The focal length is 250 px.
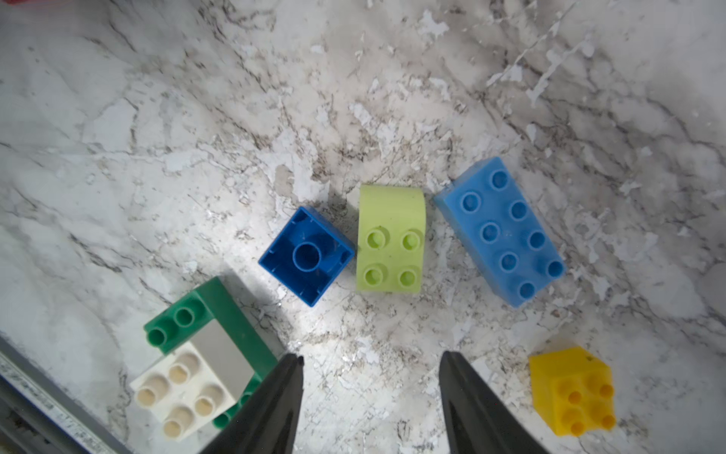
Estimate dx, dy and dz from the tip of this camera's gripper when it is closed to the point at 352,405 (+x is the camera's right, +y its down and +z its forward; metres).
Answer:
(-0.008, 0.048, 0.054)

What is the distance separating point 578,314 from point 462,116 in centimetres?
12.7

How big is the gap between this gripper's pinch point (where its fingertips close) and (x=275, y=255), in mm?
61

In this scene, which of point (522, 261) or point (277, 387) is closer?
point (277, 387)

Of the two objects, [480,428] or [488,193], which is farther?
[488,193]

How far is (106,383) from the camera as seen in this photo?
144 mm

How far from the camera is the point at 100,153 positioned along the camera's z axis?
130 millimetres

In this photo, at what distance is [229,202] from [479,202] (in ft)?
0.41

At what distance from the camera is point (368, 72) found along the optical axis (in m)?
0.13

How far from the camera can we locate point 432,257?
0.465ft

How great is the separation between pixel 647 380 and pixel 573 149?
14.2cm

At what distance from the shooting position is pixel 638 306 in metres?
0.15

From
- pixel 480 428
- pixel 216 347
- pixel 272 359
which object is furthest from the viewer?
pixel 272 359

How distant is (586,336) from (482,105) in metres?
0.14

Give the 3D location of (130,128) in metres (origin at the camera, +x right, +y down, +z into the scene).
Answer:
(-0.119, -0.046, 0.129)

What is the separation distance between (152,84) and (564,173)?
220 millimetres

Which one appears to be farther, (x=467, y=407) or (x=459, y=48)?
(x=459, y=48)

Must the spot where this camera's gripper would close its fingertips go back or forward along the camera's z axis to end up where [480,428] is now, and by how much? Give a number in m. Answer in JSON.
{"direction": "back", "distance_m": 0.031}

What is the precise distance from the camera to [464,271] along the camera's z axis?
0.14m

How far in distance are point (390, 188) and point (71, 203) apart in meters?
0.17

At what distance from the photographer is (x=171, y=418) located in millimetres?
103

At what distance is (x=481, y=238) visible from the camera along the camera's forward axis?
0.384 ft

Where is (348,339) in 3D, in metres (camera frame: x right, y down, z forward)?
(-0.009, 0.061, 0.145)

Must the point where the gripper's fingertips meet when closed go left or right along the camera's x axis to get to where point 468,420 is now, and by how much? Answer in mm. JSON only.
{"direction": "right", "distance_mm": 28}

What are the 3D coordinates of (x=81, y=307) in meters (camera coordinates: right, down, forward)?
(-0.155, 0.042, 0.139)

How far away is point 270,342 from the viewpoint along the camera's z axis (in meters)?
0.14

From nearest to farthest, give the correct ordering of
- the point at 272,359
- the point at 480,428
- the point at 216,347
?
the point at 480,428 → the point at 216,347 → the point at 272,359
